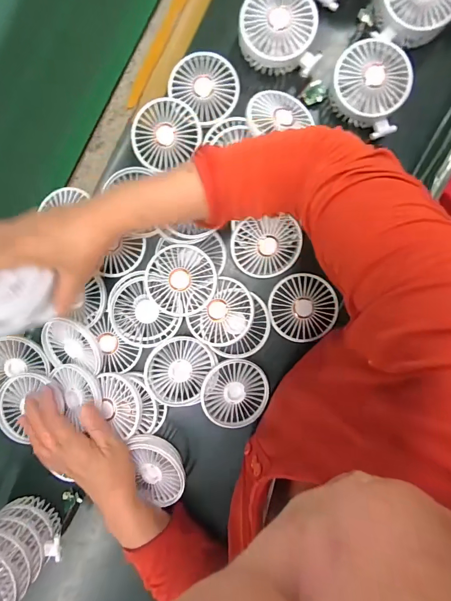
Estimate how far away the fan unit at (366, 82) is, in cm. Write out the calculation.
Endpoints: (372, 37), (372, 139)
Actual size ≈ 12.3 cm
Size in pixels = 139 - 37 = 102 px
Focal length ≈ 330 px
Depth = focal length * actual size / size in pixels = 330 * 12.3 / 102 = 39.8 cm
